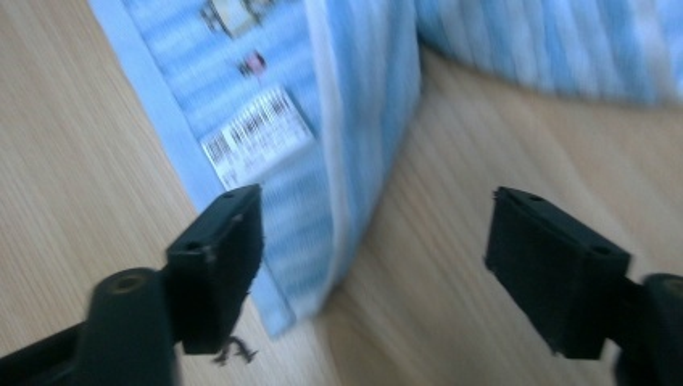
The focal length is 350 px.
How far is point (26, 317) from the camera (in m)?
0.138
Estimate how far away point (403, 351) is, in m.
0.130
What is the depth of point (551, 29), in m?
0.134
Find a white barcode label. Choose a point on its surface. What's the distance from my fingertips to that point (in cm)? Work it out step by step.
Where the fingertips would meet: pixel (368, 213), depth: about 11.2 cm
White barcode label: pixel (256, 135), depth: about 14.1 cm
Ahead = object depth - fingertip depth = 14.1 - 11.2 = 2.9 cm
Right of the fingertips: about -4.3 cm
Down from the fingertips: about -2.9 cm
Distance = sqrt(ahead^2 + right^2 + down^2) = sqrt(2.9^2 + (-4.3)^2 + (-2.9)^2) = 5.9 cm
